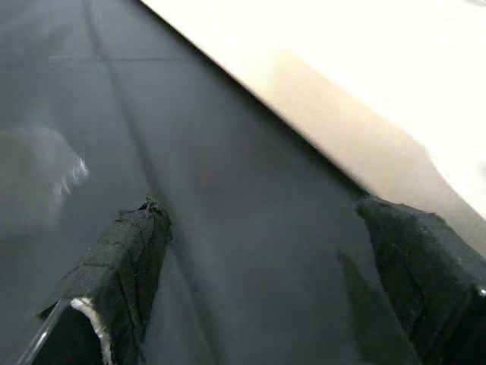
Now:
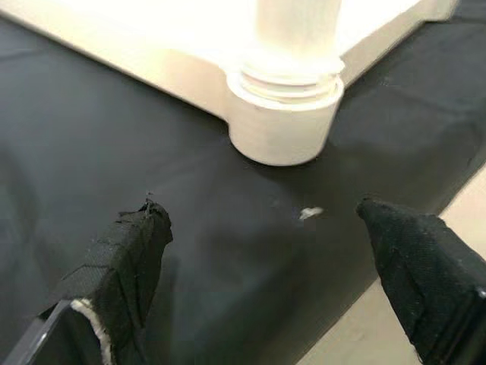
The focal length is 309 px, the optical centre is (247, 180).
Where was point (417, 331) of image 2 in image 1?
on the gripper
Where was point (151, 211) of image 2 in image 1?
on the gripper
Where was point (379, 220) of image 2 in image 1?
on the gripper
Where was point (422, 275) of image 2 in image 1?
on the gripper
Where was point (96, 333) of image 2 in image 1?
on the gripper
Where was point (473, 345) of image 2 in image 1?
on the gripper
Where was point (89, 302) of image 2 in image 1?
on the gripper
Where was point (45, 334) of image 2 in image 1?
on the gripper
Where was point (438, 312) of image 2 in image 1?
on the gripper
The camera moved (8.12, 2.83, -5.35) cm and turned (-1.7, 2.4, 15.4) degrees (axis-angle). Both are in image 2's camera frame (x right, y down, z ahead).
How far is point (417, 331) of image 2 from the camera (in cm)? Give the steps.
In image 1: it moves with the camera, so can't triangulate
Depth by eye ~ 7.3 cm
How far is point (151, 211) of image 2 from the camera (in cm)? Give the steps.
In image 1: it moves with the camera, so can't triangulate
Depth by eye ~ 9.4 cm
